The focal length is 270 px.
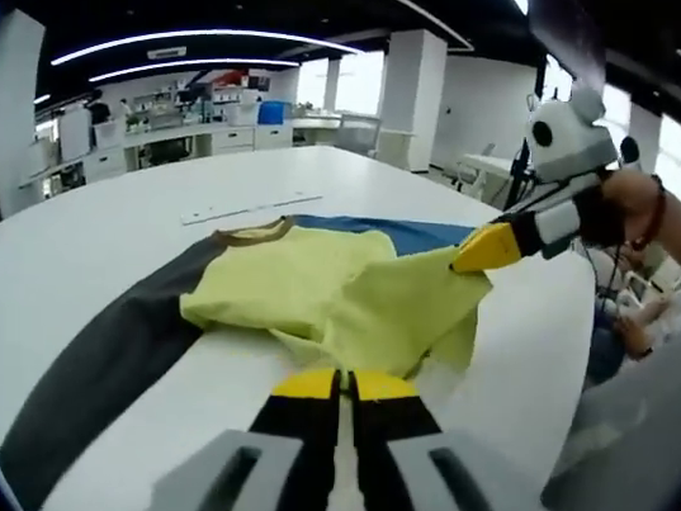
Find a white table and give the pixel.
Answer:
(75, 237)

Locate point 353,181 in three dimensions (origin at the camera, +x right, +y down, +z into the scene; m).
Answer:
(0.034, -0.199, 0.707)

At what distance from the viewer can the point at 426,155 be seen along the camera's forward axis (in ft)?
14.35

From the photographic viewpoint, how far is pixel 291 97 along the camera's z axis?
244.42 inches

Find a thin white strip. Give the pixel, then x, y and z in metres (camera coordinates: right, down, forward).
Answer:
(252,207), at (-0.169, -0.094, 0.493)

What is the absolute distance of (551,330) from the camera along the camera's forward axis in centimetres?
26.9

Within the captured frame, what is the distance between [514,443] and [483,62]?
561.7cm

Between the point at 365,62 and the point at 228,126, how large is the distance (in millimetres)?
4372

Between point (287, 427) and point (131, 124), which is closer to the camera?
point (287, 427)

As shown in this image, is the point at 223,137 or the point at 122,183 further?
the point at 223,137

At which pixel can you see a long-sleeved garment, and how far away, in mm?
(291, 289), 288 mm

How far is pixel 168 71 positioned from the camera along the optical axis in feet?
13.91

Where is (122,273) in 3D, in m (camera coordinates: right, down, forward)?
(-0.302, 0.023, 0.279)

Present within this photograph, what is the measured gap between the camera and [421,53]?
3.27 meters

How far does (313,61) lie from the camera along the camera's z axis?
5.78m

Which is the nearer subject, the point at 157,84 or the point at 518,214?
the point at 518,214

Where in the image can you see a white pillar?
(412, 99)

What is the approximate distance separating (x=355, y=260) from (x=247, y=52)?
7316mm

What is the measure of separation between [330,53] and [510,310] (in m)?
7.20

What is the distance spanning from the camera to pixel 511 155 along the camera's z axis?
374.7 cm

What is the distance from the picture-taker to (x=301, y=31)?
4.05 metres
